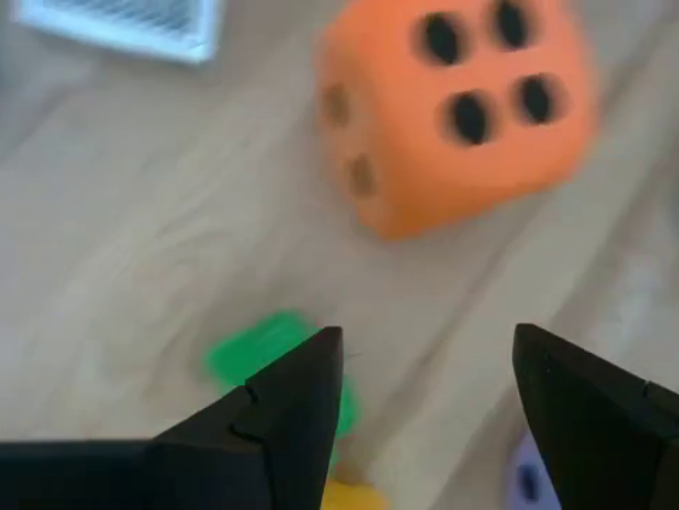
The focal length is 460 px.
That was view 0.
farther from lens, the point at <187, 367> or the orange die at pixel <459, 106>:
point at <187, 367>
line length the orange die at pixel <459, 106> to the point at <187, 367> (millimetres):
147
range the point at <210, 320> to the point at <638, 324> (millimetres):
220
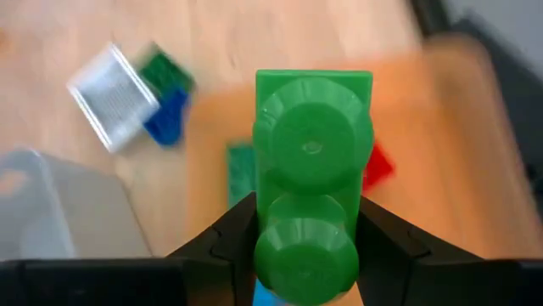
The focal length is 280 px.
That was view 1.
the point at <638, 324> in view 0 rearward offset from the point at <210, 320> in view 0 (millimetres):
37
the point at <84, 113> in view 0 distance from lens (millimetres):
194
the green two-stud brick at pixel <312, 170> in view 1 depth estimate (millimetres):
66
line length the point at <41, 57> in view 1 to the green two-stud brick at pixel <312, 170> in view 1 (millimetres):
406
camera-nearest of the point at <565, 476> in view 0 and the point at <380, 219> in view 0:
point at <565, 476> in view 0
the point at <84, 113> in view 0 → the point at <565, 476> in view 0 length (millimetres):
207
